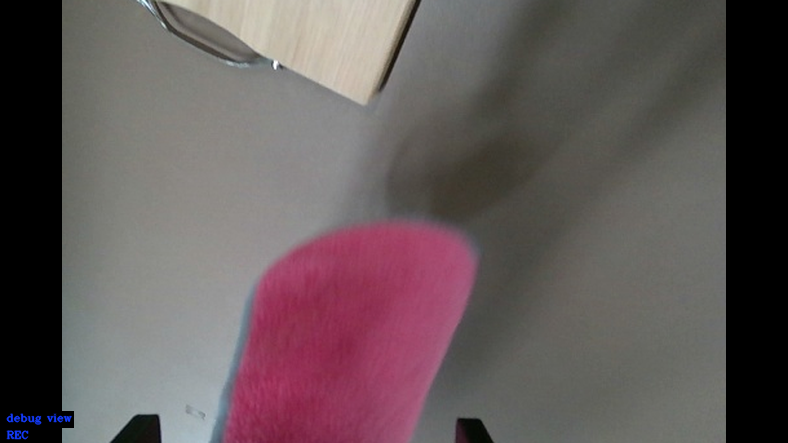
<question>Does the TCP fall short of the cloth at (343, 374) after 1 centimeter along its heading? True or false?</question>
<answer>true</answer>
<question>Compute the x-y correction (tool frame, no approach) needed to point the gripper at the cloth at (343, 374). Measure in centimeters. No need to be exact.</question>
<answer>The offset is 1 centimeter to the right and 1 centimeter up.</answer>
